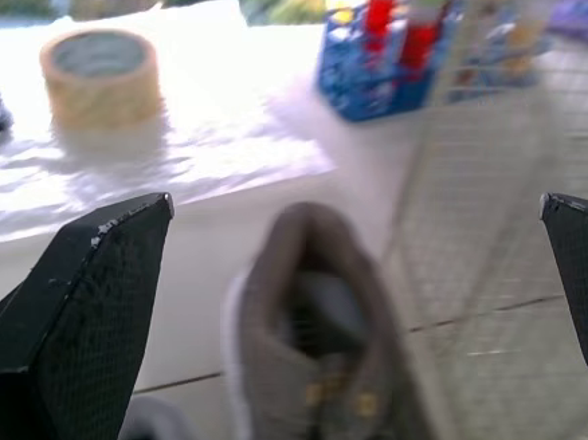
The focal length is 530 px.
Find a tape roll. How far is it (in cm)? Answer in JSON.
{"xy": [101, 77], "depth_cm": 41.8}
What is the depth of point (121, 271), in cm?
7.6
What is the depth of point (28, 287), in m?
0.065
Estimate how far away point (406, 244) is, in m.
0.363
